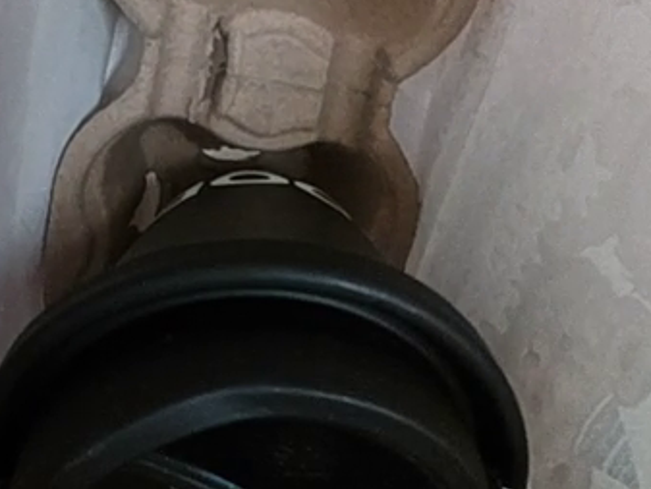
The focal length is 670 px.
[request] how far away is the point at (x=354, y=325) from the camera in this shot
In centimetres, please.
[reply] Its depth is about 8.9 cm.
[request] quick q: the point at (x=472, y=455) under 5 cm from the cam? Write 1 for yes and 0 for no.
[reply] 0
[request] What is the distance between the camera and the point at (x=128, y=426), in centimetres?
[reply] The point at (x=128, y=426) sits about 7.4 cm away.
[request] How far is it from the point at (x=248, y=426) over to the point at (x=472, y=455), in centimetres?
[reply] It comes to 2.9 cm.
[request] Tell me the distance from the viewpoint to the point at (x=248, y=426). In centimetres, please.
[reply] Roughly 8.2 cm.
